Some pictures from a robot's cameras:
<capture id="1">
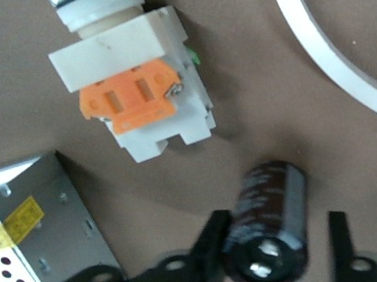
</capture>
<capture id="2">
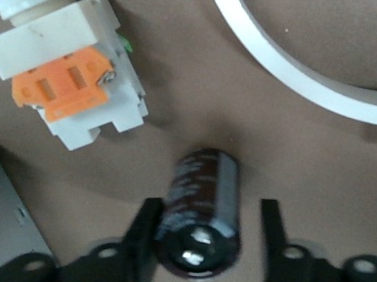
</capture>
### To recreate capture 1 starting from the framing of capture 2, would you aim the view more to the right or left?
Left.

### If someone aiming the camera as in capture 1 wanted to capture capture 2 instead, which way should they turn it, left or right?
Right.

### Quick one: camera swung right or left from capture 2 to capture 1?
Left.

